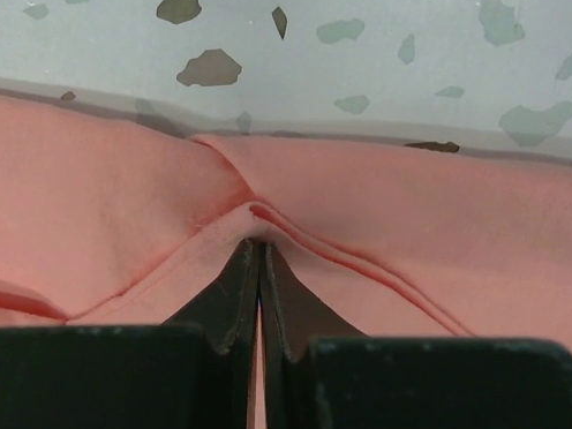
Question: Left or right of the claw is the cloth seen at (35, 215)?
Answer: left

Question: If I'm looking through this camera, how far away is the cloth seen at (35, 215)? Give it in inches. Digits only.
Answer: 6.6

